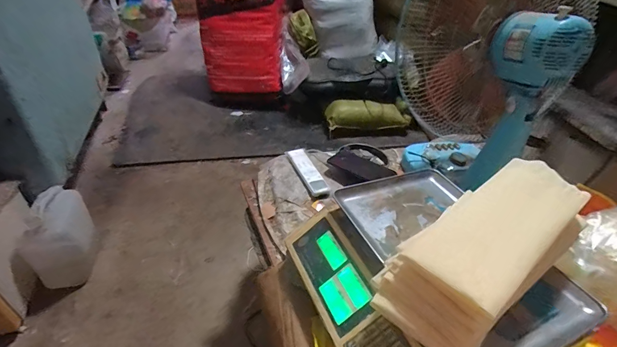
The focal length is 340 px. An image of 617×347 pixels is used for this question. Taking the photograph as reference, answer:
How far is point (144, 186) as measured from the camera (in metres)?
1.395

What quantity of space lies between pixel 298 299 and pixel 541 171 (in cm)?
40.4

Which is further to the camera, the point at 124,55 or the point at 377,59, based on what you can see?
the point at 124,55

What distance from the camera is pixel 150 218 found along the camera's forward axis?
1.266 m

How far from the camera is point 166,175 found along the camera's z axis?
1.467 metres

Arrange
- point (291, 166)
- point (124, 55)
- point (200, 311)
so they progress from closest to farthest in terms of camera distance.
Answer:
point (291, 166) < point (200, 311) < point (124, 55)

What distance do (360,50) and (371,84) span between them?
32.3 centimetres

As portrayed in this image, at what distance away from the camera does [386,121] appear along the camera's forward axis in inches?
70.42

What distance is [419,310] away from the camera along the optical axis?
0.376 metres

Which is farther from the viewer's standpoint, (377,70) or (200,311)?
(377,70)

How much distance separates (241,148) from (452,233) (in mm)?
1411

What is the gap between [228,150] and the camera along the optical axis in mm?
1661

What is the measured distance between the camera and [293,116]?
1847 millimetres

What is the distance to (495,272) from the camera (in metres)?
0.349

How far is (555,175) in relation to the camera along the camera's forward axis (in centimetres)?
44.9

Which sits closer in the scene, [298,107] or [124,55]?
[298,107]

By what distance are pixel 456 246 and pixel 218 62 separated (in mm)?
1690

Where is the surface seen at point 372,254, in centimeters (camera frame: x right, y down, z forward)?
(9.5, 12.0, 49.7)

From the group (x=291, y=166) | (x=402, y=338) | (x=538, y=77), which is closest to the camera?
(x=402, y=338)

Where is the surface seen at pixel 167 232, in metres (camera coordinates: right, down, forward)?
(-0.518, 0.215, 1.230)

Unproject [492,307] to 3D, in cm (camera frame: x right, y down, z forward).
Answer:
(17.7, 12.9, 32.4)

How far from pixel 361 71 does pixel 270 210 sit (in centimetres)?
129.1

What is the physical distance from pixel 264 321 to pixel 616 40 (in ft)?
5.067
